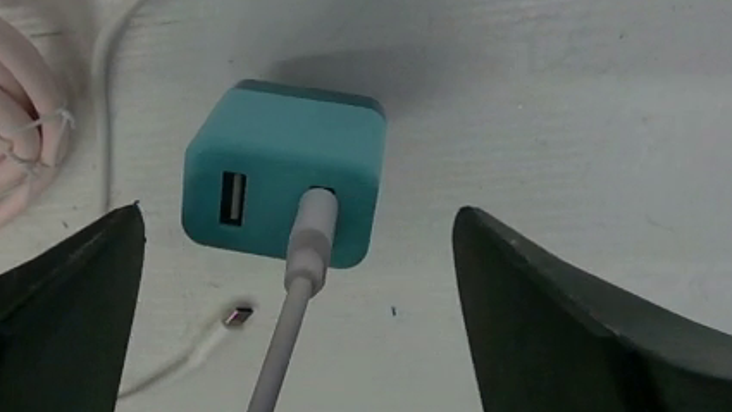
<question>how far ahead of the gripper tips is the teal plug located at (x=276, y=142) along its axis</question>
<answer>0.6 centimeters</answer>
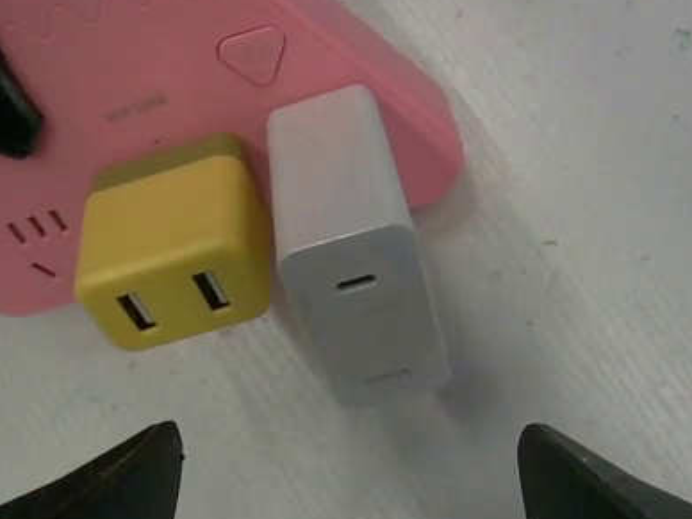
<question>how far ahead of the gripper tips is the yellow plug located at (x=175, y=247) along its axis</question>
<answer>3.1 centimeters</answer>
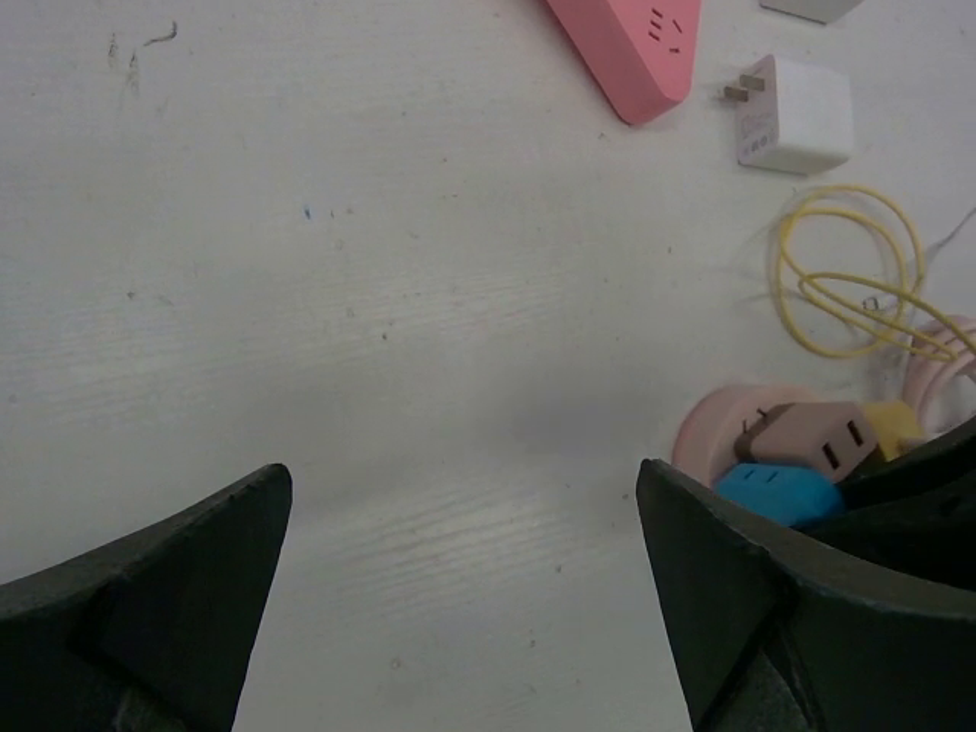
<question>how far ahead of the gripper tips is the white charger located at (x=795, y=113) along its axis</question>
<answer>23.5 centimeters</answer>
